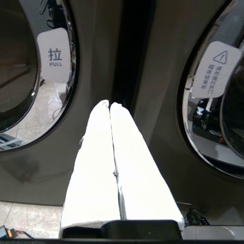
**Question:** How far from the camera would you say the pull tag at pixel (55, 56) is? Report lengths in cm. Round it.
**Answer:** Roughly 37 cm from the viewpoint.

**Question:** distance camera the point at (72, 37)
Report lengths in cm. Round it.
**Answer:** Close to 36 cm.

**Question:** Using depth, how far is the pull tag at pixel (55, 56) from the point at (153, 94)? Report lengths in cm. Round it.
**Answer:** Roughly 19 cm in a straight line.

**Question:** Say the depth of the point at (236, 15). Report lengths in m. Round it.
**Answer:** Its depth is about 0.33 m.

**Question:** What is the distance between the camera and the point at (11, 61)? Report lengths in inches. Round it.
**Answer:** 15 in or so.

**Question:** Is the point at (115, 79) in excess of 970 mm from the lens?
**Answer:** no

